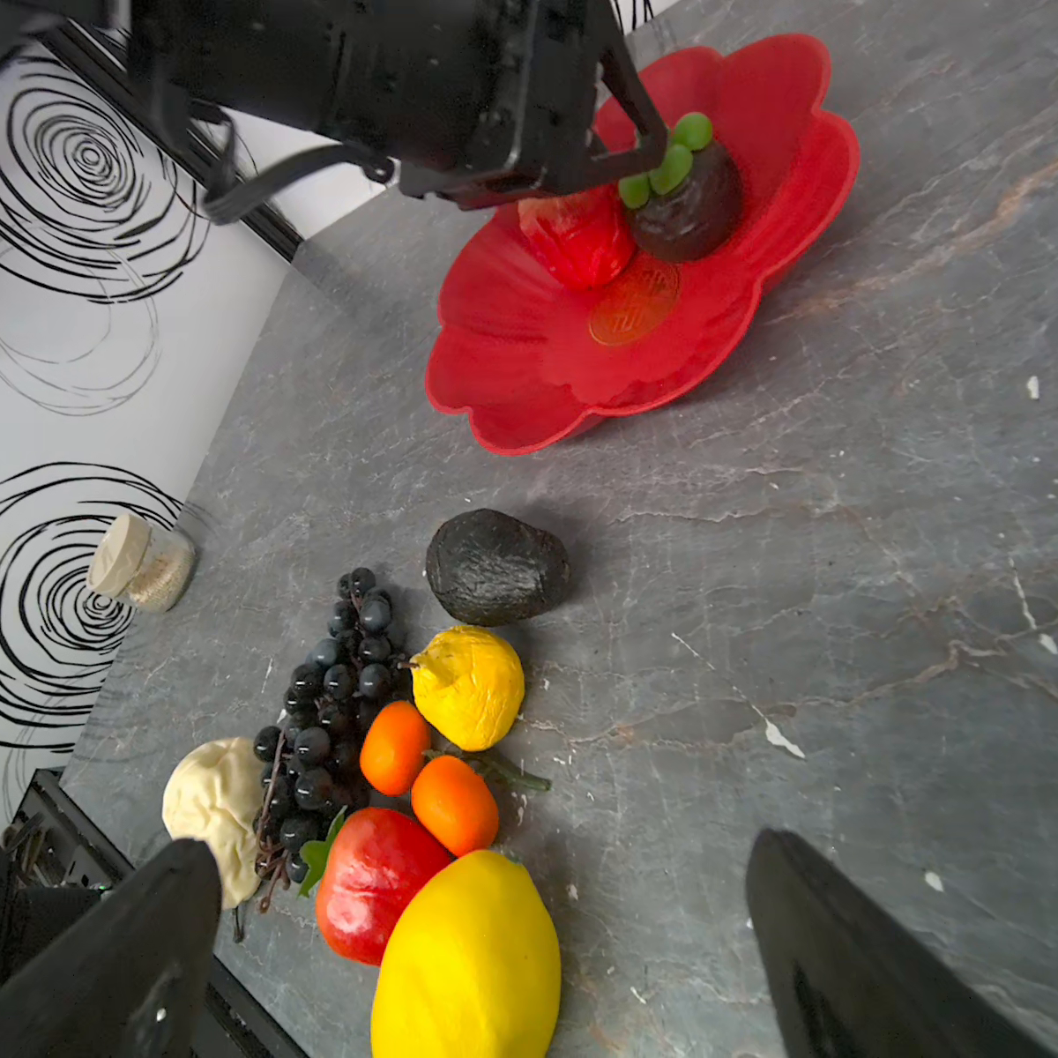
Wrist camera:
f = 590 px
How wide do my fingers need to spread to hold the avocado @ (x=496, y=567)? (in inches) 2.8in
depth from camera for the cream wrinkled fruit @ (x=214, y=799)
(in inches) 13.3in
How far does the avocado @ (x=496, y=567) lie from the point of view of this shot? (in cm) 28.0cm
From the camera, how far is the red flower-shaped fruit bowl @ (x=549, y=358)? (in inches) 15.3in
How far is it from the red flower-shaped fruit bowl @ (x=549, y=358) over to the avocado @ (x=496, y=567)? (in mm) 168mm
